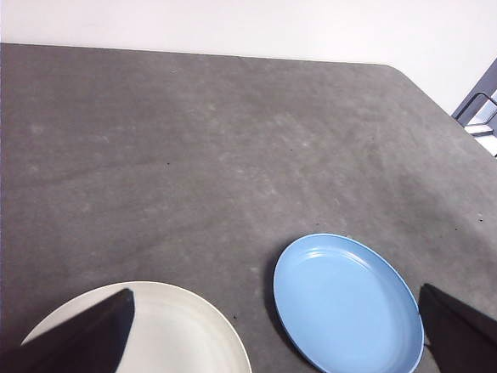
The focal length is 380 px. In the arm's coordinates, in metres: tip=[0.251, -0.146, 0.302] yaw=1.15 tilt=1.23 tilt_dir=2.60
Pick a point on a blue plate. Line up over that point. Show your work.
Blue plate: at (348, 310)
Where the gripper would land: below the picture
Error right in the picture ≈ 0.178 m
Error up in the picture ≈ 0.199 m
Picture right, in the arm's axes = (cos(yaw), sin(yaw)) = (cos(1.15), sin(1.15)) = (0.408, 0.913)
Picture up, in the arm's axes = (-sin(yaw), cos(yaw)) = (-0.913, 0.408)
Move = error right × picture right + error up × picture up = 0.178 × (0.408, 0.913) + 0.199 × (-0.913, 0.408) = (-0.109, 0.244) m
Target = tip + move = (0.251, -0.146) + (-0.109, 0.244) = (0.142, 0.098) m
Length of the move = √((-0.109)² + 0.244²) = 0.267 m
Already lined up (within 0.02 m)? 0.267 ≥ 0.02, so no
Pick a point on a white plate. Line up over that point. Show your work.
White plate: at (183, 358)
Where the gripper would land: below the picture
Error right in the picture ≈ -0.007 m
Error up in the picture ≈ 0.111 m
Picture right, in the arm's axes = (cos(yaw), sin(yaw)) = (cos(1.15), sin(1.15)) = (0.408, 0.913)
Picture up, in the arm's axes = (-sin(yaw), cos(yaw)) = (-0.913, 0.408)
Move = error right × picture right + error up × picture up = -0.007 × (0.408, 0.913) + 0.111 × (-0.913, 0.408) = (-0.104, 0.039) m
Target = tip + move = (0.251, -0.146) + (-0.104, 0.039) = (0.147, -0.107) m
Length of the move = √((-0.104)² + 0.039²) = 0.111 m
Already lined up (within 0.02 m)? 0.111 ≥ 0.02, so no
